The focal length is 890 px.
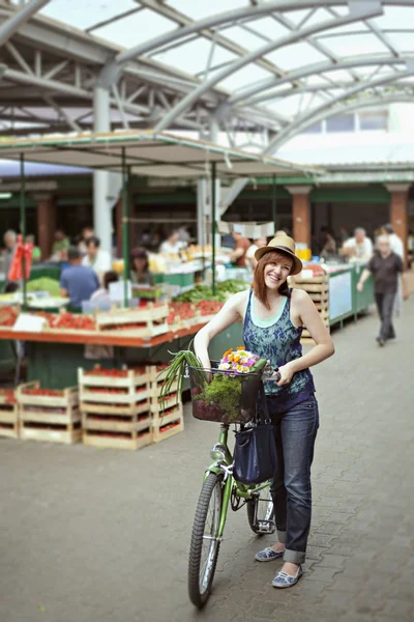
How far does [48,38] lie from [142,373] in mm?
11560

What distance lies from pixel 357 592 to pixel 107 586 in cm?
129

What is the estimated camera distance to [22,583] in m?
4.75

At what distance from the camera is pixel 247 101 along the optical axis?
26984mm

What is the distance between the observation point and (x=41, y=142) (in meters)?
8.44

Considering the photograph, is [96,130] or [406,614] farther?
[96,130]

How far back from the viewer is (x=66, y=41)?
1811cm

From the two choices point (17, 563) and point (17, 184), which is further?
point (17, 184)

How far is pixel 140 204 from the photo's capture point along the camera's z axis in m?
30.1

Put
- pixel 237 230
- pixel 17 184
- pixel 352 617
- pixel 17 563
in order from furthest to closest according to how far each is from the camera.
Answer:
pixel 17 184 > pixel 237 230 > pixel 17 563 > pixel 352 617

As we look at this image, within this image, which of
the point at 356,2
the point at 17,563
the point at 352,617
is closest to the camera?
the point at 352,617

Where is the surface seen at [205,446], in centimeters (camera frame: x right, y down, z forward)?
(-1, 115, 759)

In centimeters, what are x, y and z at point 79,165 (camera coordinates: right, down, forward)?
(-168, -191, 1172)

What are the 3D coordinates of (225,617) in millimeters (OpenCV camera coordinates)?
(86, 1456, 4250)

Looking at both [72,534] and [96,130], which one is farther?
[96,130]

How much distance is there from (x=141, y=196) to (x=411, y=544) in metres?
24.9

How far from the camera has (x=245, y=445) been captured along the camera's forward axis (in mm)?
4387

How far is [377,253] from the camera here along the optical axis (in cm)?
1370

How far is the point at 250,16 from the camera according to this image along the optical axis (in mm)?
17797

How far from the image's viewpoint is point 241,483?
4.68 m

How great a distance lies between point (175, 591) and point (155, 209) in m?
26.3

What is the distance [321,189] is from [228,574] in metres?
24.4

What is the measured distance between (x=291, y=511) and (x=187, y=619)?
75 cm
